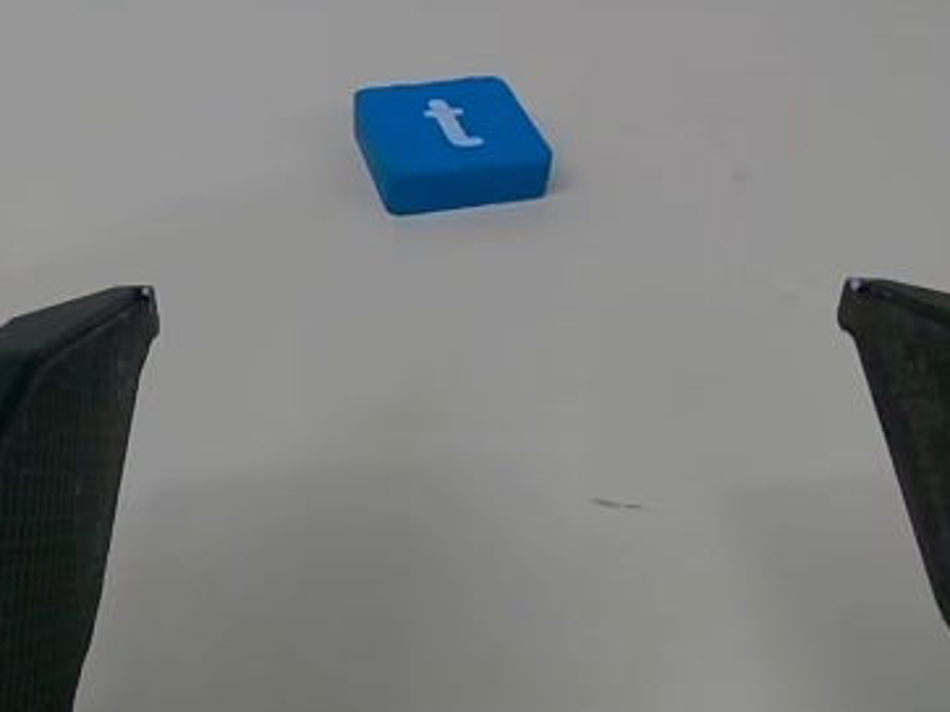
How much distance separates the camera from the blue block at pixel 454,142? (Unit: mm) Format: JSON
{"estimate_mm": 201}
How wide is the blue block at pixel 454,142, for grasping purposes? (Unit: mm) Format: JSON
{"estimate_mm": 35}
